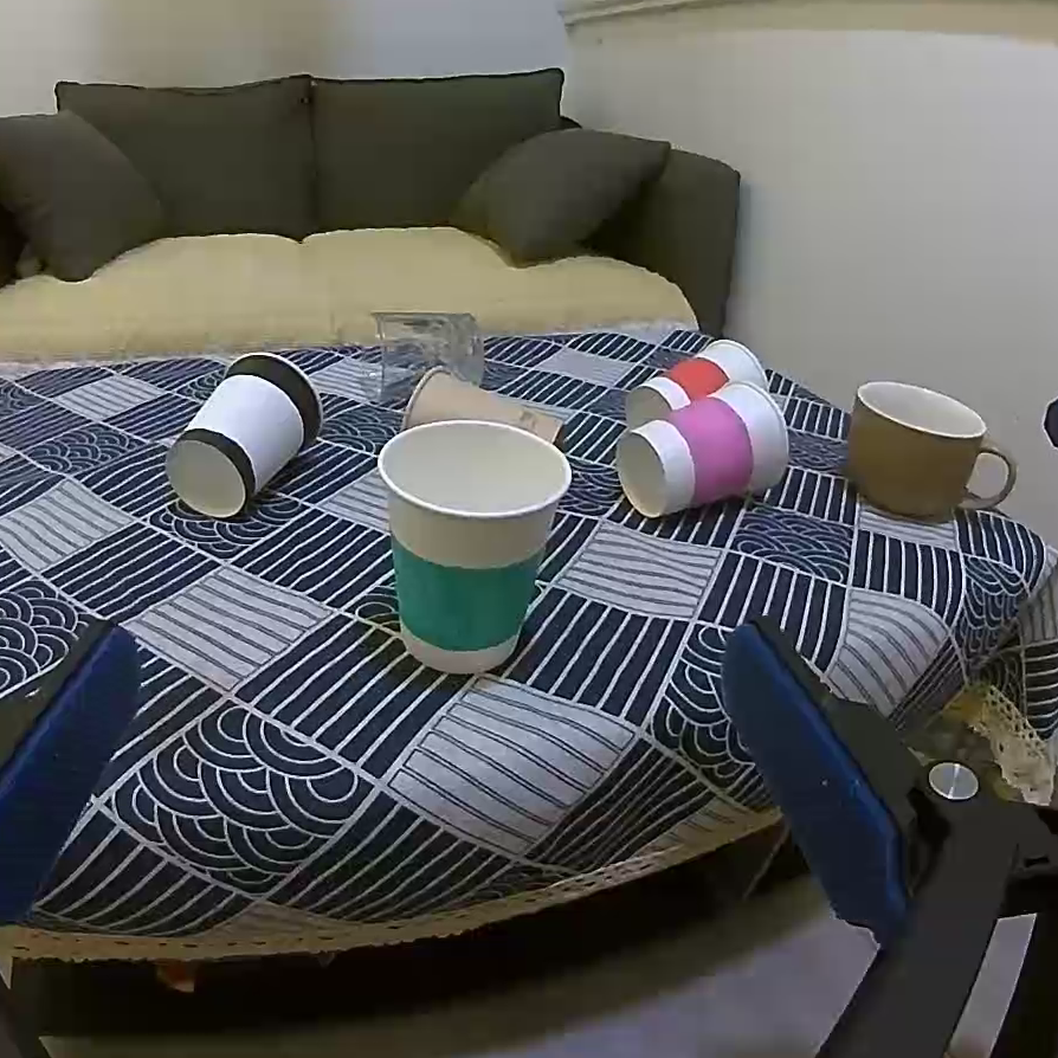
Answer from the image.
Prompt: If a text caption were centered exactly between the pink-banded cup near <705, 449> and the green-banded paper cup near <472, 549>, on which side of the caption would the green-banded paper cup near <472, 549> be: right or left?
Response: left

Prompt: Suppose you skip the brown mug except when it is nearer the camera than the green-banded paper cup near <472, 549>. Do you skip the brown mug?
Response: yes

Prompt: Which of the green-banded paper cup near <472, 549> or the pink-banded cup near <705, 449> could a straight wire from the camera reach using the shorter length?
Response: the green-banded paper cup

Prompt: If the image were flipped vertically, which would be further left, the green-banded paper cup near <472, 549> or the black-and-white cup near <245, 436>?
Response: the black-and-white cup

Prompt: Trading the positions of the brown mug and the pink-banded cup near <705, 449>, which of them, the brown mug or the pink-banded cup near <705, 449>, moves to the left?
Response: the brown mug

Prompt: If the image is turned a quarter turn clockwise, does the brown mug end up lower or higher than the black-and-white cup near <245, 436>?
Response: lower

